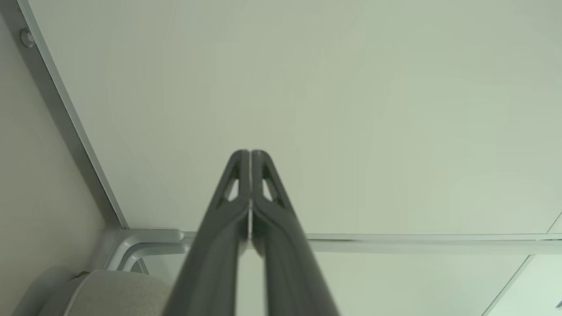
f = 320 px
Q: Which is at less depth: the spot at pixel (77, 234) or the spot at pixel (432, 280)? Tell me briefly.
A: the spot at pixel (77, 234)
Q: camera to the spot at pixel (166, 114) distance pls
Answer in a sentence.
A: It's 63.6cm away.
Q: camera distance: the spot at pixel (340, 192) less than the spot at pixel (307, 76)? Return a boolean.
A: false
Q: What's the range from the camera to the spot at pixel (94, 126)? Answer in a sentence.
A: The spot at pixel (94, 126) sits about 64.9cm away.
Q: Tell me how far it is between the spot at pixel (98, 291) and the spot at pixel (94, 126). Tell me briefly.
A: Roughly 35.1cm.
